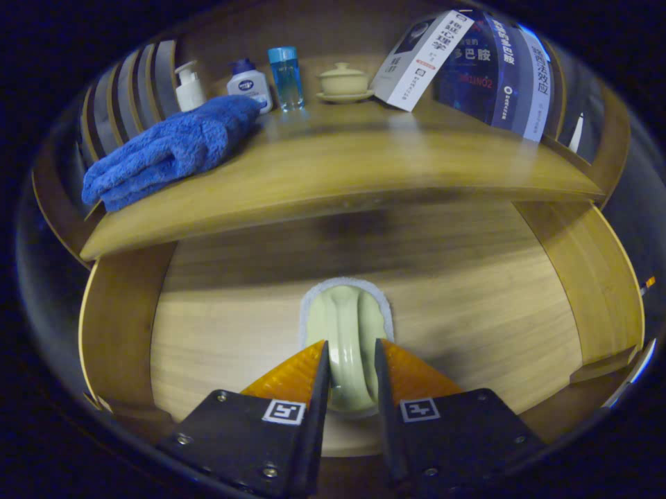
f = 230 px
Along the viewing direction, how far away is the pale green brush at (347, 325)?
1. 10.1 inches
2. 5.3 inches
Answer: 2.
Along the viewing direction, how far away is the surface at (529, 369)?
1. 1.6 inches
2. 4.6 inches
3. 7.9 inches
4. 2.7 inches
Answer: 2.
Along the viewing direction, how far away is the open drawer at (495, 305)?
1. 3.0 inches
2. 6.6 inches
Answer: 2.
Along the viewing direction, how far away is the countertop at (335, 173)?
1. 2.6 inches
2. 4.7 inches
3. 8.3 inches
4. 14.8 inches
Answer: 2.
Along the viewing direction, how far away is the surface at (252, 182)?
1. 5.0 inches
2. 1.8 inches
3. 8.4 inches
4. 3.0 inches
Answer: 1.
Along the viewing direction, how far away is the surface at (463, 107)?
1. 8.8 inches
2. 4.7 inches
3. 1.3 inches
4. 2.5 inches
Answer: 1.
